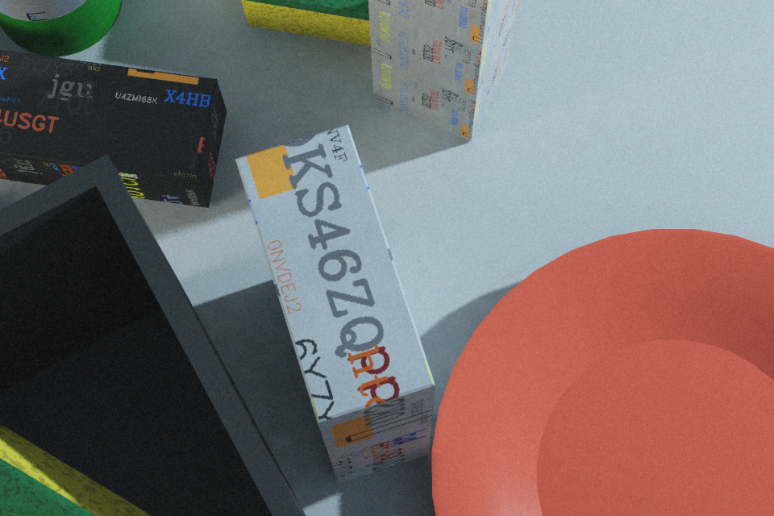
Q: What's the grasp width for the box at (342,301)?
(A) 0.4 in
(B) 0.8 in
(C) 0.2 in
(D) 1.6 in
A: D
